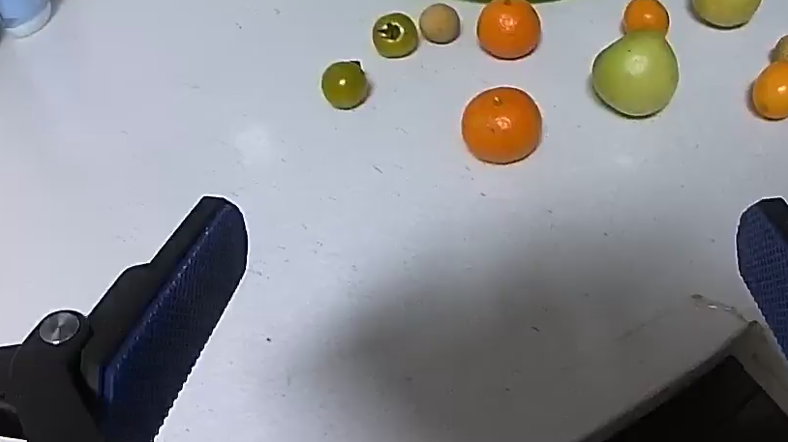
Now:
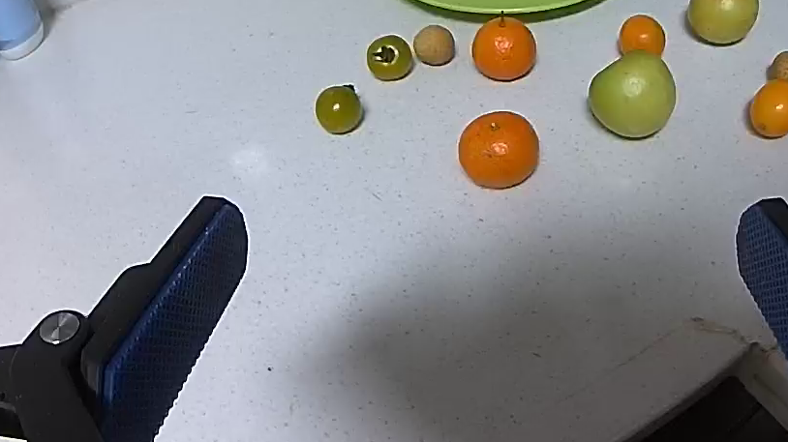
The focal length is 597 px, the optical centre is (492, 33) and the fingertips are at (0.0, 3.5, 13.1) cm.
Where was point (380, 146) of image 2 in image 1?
[384, 120]
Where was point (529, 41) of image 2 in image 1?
[533, 20]
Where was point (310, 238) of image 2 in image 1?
[311, 210]
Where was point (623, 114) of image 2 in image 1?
[626, 92]
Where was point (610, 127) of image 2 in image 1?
[612, 105]
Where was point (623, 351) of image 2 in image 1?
[621, 326]
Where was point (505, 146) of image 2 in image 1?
[508, 121]
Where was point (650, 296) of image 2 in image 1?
[649, 272]
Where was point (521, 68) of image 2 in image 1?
[525, 46]
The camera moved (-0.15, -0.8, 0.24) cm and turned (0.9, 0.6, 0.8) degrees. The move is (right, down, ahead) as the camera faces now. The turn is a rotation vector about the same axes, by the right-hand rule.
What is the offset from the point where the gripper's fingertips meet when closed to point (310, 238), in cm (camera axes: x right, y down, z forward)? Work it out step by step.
In image 1: (311, 210)
Lens distortion: too large to triangulate
Depth by eye ≈ 29.0 cm
Right of the camera ≈ -9.6 cm
Down from the camera ≈ 10.8 cm
Offset = (right, down, depth) − fingertips = (-9.6, 10.8, 29.0) − (0.0, 3.5, 13.1) = (-9.6, 7.3, 15.9) cm
Between the fingers? no
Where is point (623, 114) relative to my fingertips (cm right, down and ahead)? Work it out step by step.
In image 1: (626, 92)
Lens distortion: too large to triangulate
Depth by eye ≈ 31.8 cm
Right of the camera ≈ 7.2 cm
Down from the camera ≈ 4.4 cm
Offset = (right, down, depth) − fingertips = (7.2, 4.4, 31.8) − (0.0, 3.5, 13.1) = (7.2, 0.9, 18.7) cm
Between the fingers? no
